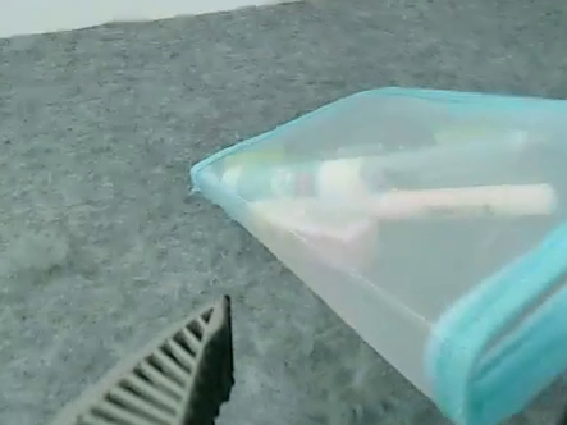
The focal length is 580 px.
The camera is separated from the spot at column 188, row 190 by 351 mm.
The range offset of the spot at column 196, row 56 beyond the spot at column 145, row 234 is 117 mm.
For the spot at column 24, row 414 versus the spot at column 566, row 35, closer to the camera is the spot at column 24, row 414.
